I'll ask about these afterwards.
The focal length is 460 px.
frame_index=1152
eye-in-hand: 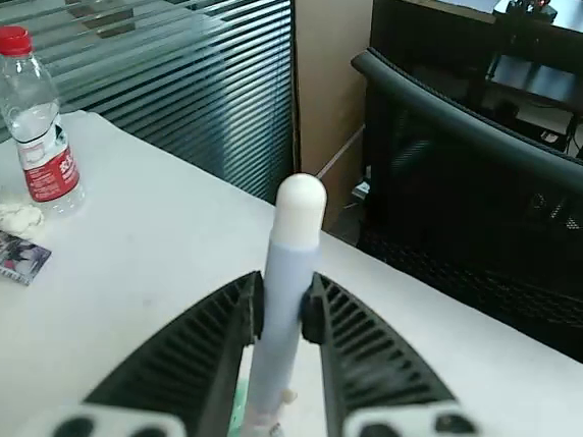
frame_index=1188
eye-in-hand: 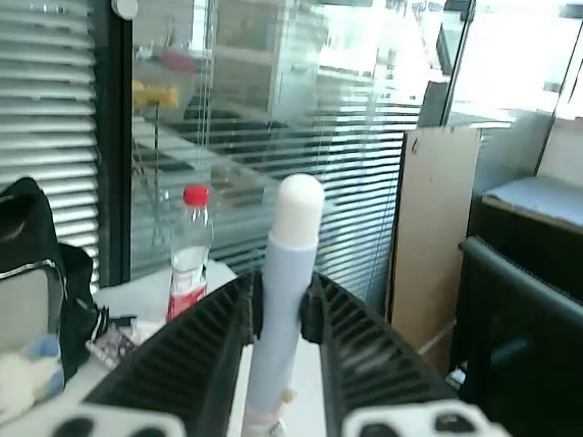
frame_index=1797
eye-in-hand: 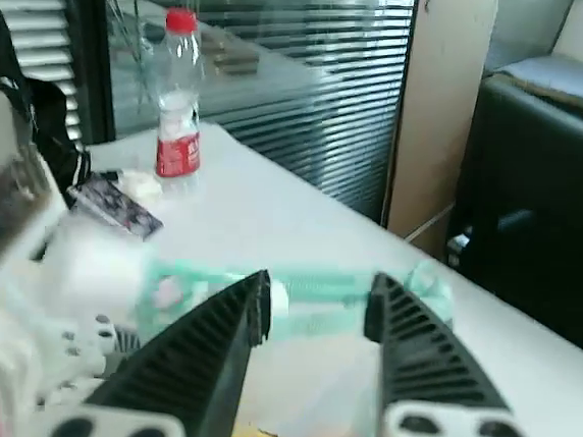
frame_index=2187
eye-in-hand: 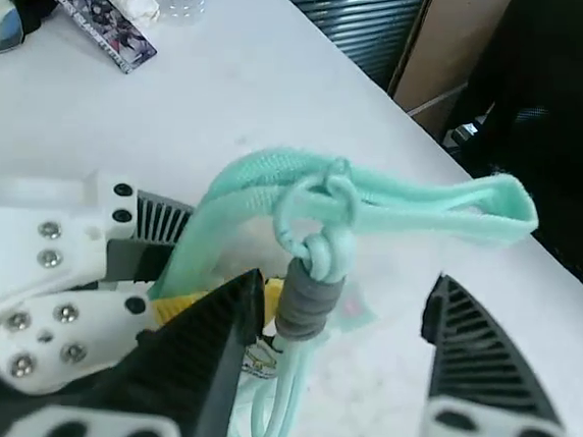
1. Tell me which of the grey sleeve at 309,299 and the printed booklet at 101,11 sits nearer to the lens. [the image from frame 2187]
The grey sleeve.
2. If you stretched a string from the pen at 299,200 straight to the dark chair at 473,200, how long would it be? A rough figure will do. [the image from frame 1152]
20 inches.
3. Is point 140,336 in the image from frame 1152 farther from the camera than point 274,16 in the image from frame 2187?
Nope.
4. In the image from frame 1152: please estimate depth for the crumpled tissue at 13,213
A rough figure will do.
20 inches.
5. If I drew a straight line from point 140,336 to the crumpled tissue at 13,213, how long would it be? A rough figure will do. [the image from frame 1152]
8 inches.
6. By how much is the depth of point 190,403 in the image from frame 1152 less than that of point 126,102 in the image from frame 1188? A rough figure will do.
24 inches.
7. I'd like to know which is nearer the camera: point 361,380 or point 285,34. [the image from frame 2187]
Point 361,380.
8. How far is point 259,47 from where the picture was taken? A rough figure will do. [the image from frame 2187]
21 inches.
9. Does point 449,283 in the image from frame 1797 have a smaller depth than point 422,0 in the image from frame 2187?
Yep.
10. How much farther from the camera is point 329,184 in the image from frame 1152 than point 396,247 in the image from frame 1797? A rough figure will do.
35 inches.
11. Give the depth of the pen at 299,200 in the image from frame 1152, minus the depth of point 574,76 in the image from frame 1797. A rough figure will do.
-51 inches.
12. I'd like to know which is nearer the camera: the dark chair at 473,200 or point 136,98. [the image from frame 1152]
The dark chair at 473,200.
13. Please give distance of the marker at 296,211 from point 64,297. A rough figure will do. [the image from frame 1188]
18 inches.
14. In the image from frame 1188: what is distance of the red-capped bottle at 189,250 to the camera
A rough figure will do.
23 inches.
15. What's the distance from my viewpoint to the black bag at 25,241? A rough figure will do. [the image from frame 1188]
18 inches.
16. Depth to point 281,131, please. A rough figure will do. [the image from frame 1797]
40 inches.
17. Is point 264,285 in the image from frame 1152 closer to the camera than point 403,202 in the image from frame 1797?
Yep.
